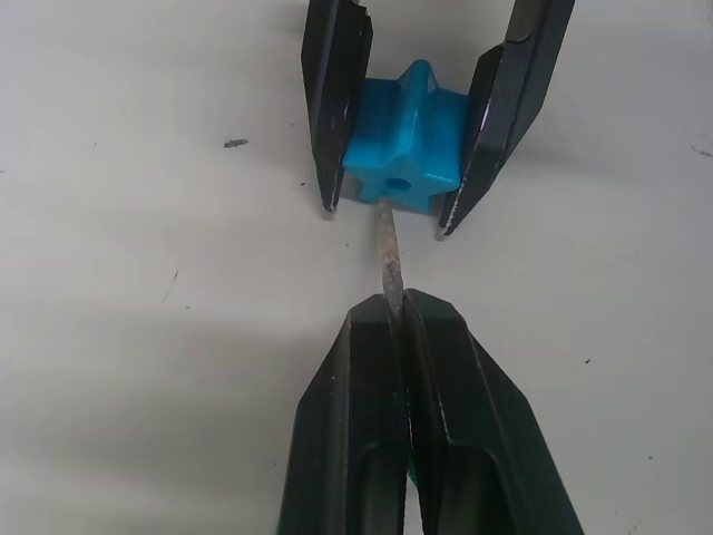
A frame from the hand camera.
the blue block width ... 2.9 centimeters
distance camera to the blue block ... 11.0 centimeters
